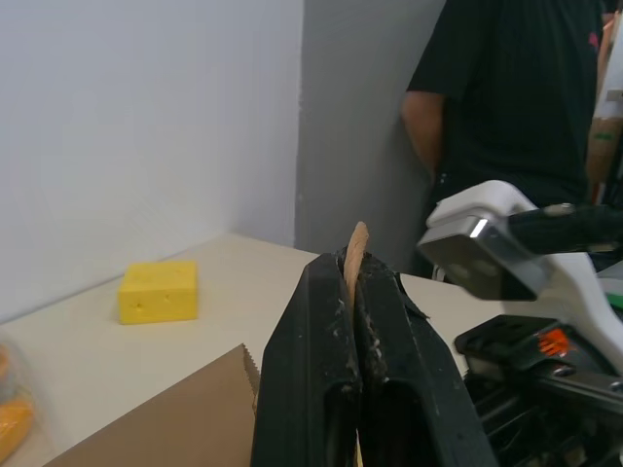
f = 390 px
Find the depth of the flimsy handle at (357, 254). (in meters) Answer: 0.083m
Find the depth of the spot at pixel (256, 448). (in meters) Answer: 0.053m
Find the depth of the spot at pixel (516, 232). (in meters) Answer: 0.127m
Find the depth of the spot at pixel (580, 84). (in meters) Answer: 0.876m
